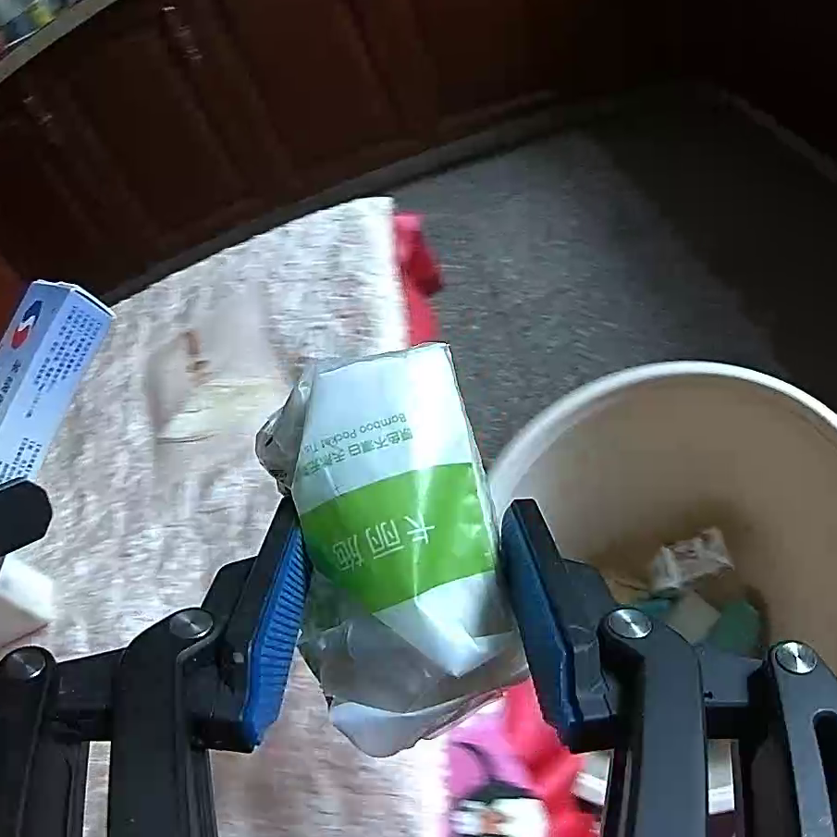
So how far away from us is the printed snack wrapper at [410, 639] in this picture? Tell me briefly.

It's 9.1cm away.

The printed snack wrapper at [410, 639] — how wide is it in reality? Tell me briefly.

Around 3.6cm across.

